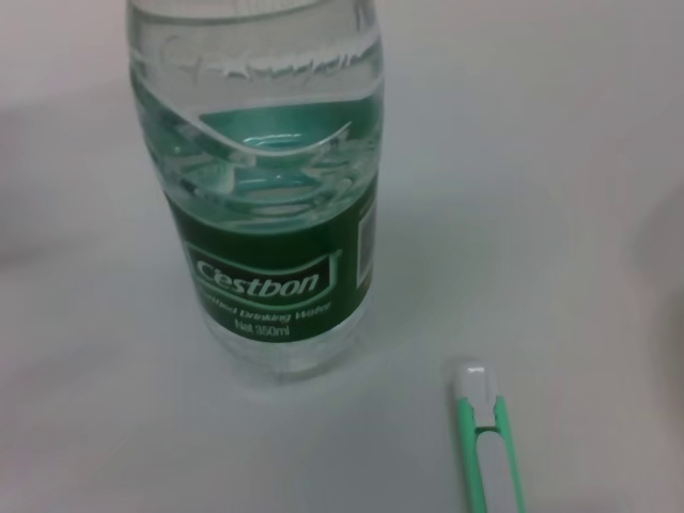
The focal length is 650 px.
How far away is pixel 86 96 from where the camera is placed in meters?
0.308

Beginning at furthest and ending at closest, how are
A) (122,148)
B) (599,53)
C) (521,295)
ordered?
(599,53) → (122,148) → (521,295)

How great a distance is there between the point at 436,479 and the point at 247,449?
0.060 m

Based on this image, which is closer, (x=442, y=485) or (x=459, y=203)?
(x=442, y=485)

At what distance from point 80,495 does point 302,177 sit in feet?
0.414

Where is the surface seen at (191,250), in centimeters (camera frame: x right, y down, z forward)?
(-4.1, -0.2, 16.9)

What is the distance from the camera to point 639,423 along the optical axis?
0.701 ft

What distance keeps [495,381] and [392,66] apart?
17.6 centimetres

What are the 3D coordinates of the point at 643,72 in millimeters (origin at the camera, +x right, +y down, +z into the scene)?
(147, -92, 325)

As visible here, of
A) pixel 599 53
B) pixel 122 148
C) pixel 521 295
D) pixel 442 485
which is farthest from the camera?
pixel 599 53

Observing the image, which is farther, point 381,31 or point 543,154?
point 381,31

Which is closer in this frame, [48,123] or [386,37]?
[48,123]

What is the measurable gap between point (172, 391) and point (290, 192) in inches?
4.11

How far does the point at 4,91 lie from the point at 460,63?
0.220 meters

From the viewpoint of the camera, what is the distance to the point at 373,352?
228mm

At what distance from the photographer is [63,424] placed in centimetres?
21.1

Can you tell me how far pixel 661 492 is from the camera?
0.200 metres

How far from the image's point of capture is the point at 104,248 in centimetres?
25.5

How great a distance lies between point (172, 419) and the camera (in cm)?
21.3

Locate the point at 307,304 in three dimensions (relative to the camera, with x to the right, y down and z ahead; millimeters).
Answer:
(-12, 13, 178)

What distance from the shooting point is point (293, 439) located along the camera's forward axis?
209mm

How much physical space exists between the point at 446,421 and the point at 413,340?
31mm

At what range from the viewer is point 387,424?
0.696ft
